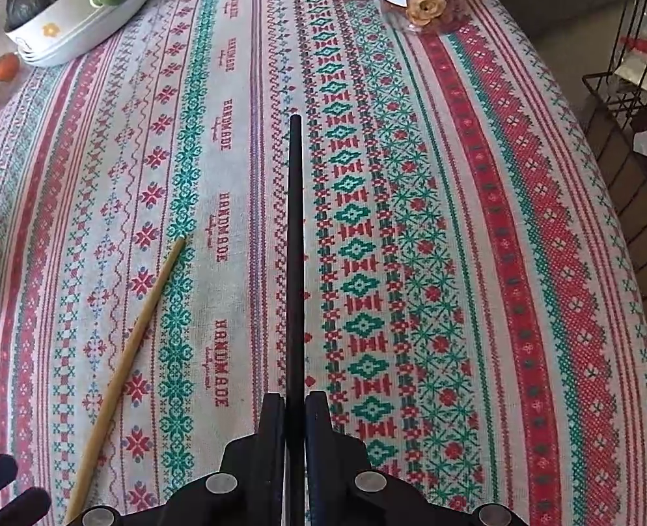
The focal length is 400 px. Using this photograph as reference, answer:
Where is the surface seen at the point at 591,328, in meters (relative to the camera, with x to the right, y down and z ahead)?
(0.116, 0.025, 0.143)

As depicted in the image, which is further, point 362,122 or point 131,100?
point 131,100

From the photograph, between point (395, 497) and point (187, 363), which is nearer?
point (395, 497)

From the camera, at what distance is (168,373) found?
0.586 ft

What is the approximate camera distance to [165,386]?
17.6cm

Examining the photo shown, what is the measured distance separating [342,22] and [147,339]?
0.790ft

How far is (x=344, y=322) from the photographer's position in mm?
171

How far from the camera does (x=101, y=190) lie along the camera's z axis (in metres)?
0.235

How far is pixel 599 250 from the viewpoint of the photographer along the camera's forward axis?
0.155 metres

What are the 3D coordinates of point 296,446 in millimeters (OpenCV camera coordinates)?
(-8, 54, 110)

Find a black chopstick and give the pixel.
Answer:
(295, 248)

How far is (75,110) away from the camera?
0.913ft

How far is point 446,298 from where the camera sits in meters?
0.167

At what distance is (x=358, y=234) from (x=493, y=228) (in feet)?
0.207

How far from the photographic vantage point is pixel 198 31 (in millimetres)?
279

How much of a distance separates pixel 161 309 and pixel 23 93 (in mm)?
349

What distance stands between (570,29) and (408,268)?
766mm

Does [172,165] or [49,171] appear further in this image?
[49,171]
